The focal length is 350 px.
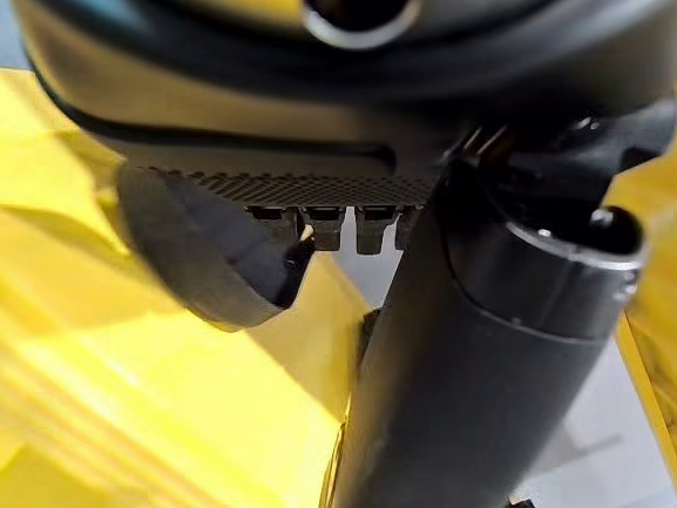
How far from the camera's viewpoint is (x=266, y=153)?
0.213 feet

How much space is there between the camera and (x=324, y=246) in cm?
15.1

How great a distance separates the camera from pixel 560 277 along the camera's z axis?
5.7 centimetres

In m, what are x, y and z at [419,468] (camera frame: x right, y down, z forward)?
(0.018, 0.049, 0.077)

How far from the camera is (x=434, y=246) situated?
0.067 metres

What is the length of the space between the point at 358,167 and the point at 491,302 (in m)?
0.035

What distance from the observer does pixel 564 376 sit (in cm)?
6.3

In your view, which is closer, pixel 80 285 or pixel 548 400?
pixel 548 400

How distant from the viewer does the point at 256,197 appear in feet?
0.299

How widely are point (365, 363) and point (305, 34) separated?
7.0 cm

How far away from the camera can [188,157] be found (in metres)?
0.067

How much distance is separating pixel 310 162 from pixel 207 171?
0.021 m

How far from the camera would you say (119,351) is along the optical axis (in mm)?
199

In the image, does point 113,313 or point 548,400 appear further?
point 113,313

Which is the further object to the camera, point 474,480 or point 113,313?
point 113,313

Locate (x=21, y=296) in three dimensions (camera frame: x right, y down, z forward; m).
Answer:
(-0.153, 0.021, 0.174)

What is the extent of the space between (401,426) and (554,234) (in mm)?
51

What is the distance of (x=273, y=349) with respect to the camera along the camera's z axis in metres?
0.329

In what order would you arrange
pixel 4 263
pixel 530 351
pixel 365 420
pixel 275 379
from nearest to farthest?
pixel 530 351 < pixel 365 420 < pixel 4 263 < pixel 275 379

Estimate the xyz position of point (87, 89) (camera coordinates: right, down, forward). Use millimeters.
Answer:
(-39, -25, 57)

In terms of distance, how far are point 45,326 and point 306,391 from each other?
21.7 cm

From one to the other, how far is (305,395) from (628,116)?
326 mm

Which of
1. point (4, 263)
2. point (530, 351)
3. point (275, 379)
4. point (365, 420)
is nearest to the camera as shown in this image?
point (530, 351)
